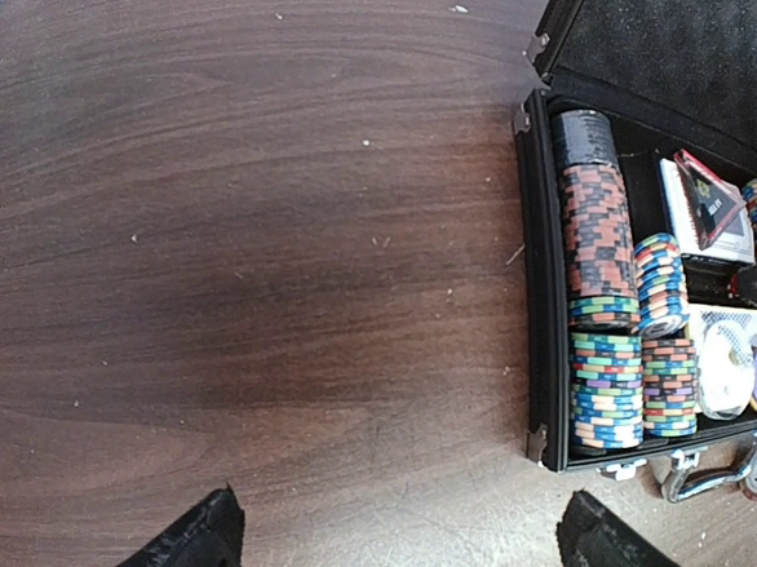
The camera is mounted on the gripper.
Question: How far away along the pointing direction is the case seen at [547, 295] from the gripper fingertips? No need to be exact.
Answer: About 0.12 meters along the axis.

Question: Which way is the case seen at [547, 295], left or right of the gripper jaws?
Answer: Hmm, right.

